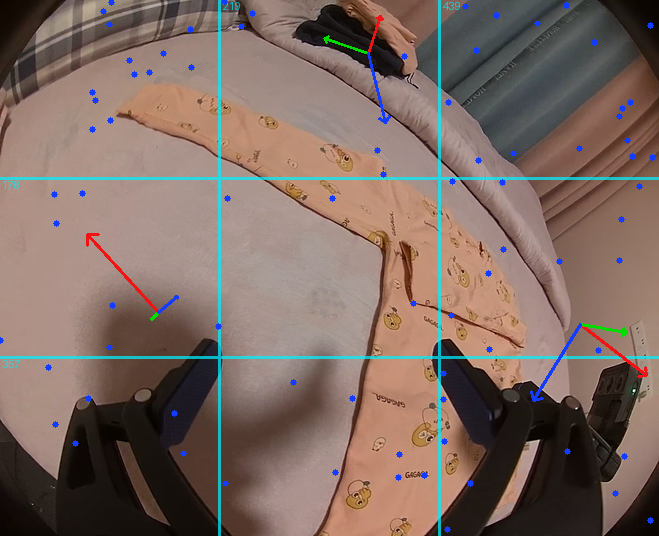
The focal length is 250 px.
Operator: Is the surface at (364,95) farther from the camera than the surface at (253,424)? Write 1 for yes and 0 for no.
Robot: 1
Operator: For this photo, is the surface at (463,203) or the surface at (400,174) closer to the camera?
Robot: surface at (400,174)
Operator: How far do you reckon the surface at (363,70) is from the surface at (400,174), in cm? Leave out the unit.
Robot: 31.5
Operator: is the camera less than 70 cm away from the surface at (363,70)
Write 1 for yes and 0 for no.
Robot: 1
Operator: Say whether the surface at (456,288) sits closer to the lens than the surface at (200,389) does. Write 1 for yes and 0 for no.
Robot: 0
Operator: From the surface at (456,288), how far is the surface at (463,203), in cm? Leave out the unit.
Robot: 27.9
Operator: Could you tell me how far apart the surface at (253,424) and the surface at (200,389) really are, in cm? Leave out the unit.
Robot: 6.6
